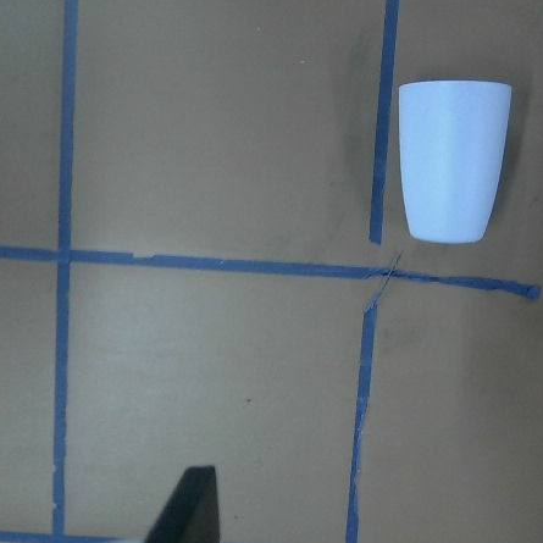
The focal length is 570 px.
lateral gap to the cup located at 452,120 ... 2 inches right
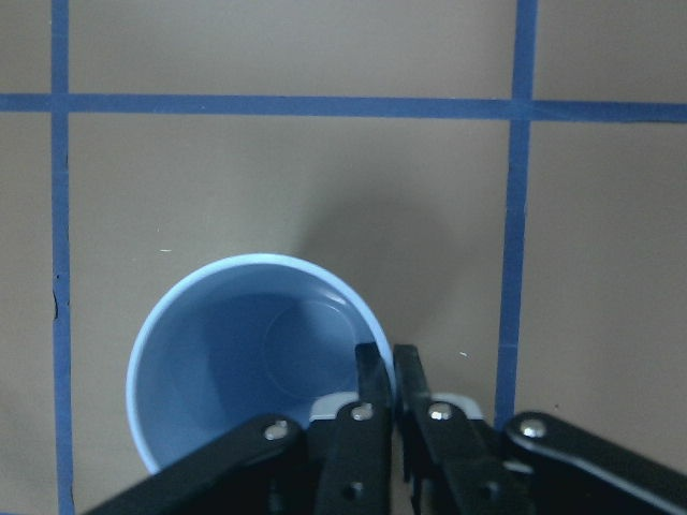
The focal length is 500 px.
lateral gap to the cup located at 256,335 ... 2 inches left
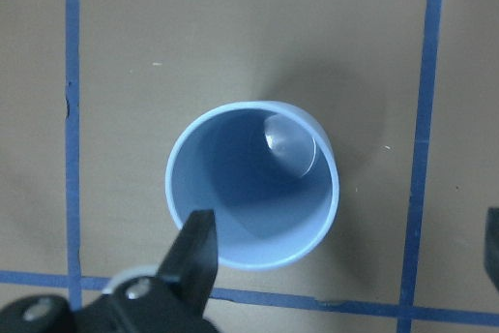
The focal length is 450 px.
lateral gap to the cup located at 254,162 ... 2 inches left
